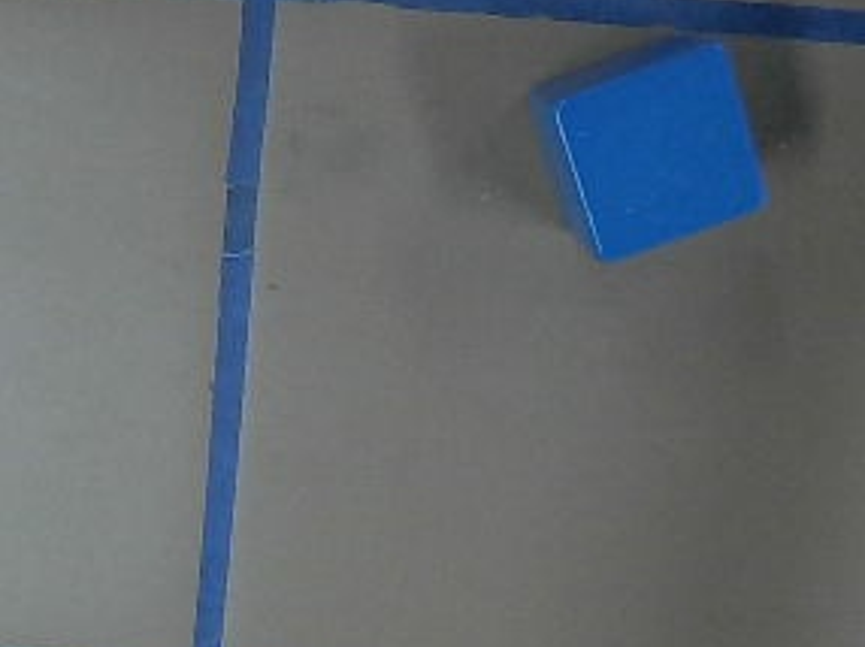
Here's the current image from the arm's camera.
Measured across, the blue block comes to 5.3 cm.
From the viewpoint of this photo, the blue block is 39.1 cm away.
